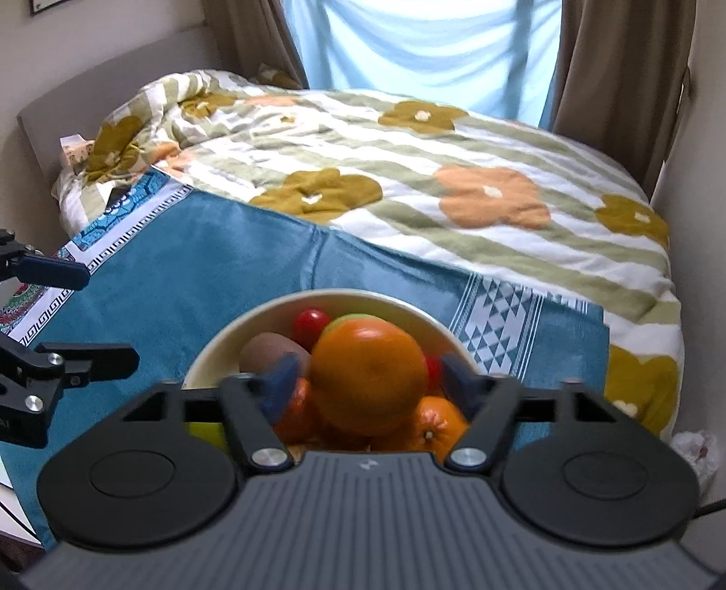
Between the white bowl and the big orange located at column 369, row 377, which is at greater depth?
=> the white bowl
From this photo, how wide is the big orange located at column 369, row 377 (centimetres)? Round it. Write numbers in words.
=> five centimetres
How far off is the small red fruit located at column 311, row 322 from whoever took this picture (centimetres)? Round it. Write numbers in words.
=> twenty-three centimetres
